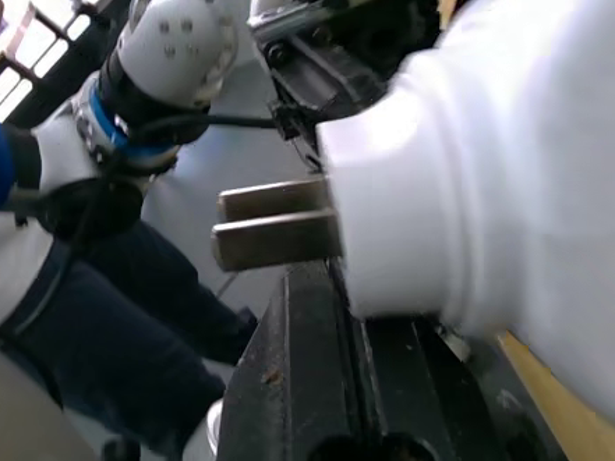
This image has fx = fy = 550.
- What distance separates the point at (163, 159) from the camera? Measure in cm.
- 33.3 cm
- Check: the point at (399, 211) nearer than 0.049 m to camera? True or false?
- false
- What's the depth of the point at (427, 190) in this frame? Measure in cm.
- 6.3 cm
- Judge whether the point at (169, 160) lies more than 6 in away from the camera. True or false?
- true
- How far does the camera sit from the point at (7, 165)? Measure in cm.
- 29.5 cm
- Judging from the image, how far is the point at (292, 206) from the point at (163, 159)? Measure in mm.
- 276 mm
